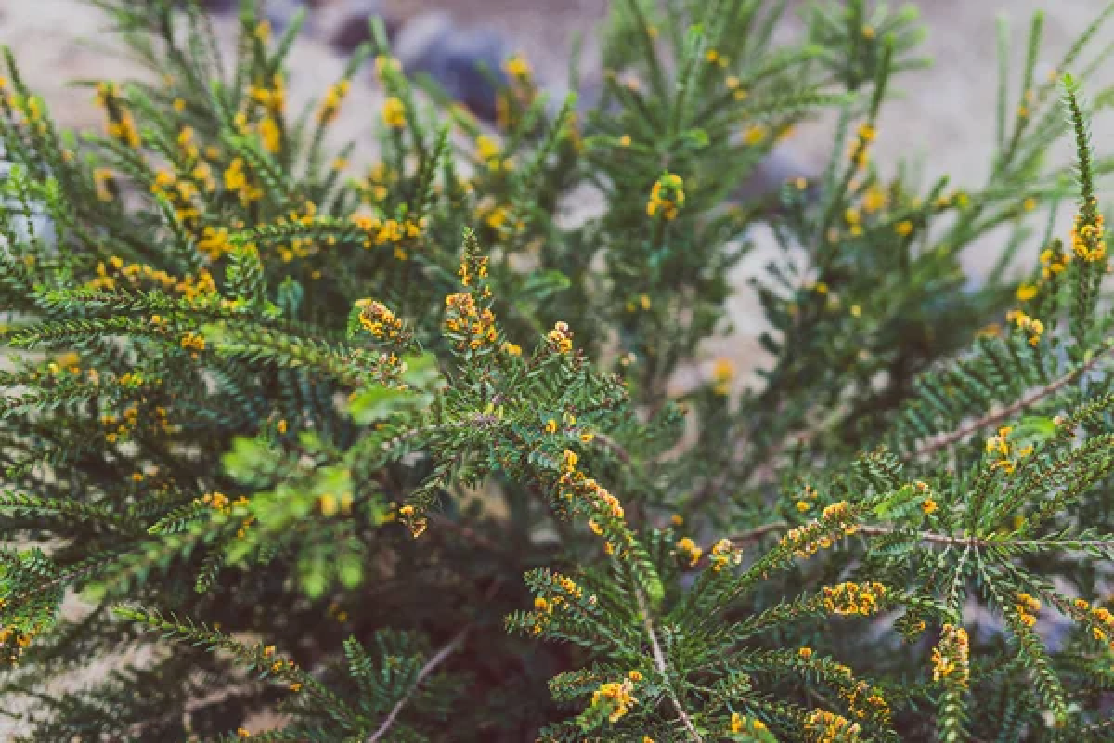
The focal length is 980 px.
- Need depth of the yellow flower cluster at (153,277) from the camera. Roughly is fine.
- 0.75 m
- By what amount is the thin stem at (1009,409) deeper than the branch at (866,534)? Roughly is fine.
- 0.10 m
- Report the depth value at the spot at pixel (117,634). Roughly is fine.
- 0.76 m
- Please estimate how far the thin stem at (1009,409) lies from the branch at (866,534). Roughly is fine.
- 0.20 m
